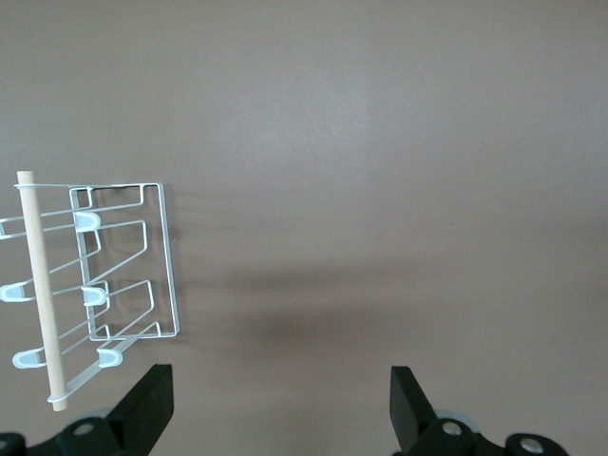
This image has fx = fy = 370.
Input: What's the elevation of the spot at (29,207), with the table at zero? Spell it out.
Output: one hundred seventy-two millimetres
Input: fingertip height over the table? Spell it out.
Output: three hundred sixty-nine millimetres
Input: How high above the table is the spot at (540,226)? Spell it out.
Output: zero millimetres
